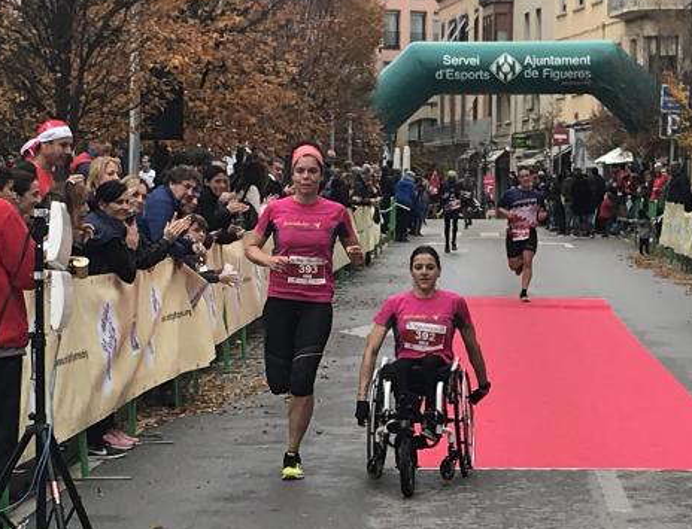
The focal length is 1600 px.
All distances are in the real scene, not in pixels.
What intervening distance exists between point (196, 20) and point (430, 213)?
35617 mm

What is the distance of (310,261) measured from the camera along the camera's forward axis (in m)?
9.33

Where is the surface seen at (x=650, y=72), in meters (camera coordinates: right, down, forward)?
(9.14, -5.77, 48.11)

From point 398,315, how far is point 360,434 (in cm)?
200

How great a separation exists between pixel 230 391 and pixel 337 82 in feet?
109

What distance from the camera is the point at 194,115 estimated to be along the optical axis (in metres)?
25.7

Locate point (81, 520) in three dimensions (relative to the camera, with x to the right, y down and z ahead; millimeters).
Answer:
(-1208, 1171, 7282)

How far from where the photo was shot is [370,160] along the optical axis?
218 feet

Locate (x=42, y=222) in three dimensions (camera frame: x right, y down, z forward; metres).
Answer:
(-1.33, -0.18, 7.01)

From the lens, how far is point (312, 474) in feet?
31.4

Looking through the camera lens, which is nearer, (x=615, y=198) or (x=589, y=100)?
(x=615, y=198)

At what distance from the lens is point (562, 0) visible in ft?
240

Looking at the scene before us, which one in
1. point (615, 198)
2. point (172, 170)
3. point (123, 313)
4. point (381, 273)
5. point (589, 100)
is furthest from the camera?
point (589, 100)

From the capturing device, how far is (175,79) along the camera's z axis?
20.5 meters

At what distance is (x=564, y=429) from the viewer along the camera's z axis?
11.2 m

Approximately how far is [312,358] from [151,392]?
3.37 meters

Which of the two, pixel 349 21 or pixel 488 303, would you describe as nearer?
pixel 488 303

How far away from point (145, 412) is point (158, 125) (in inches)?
346

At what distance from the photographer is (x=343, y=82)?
47854mm

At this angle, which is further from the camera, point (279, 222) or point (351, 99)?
point (351, 99)

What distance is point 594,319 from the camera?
19.1m

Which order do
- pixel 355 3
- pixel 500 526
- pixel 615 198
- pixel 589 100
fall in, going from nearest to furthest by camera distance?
pixel 500 526 < pixel 615 198 < pixel 355 3 < pixel 589 100

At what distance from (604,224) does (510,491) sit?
110 feet
